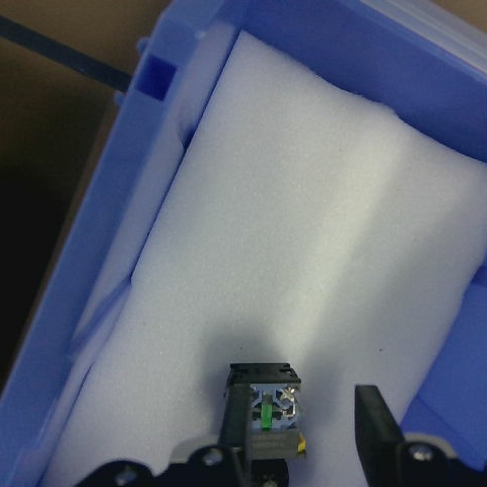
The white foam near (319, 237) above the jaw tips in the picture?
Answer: yes
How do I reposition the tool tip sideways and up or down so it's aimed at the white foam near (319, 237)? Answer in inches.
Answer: 0.6 right, then 2.0 up
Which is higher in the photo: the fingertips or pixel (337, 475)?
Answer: the fingertips
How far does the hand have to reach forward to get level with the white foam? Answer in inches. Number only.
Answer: 3.9
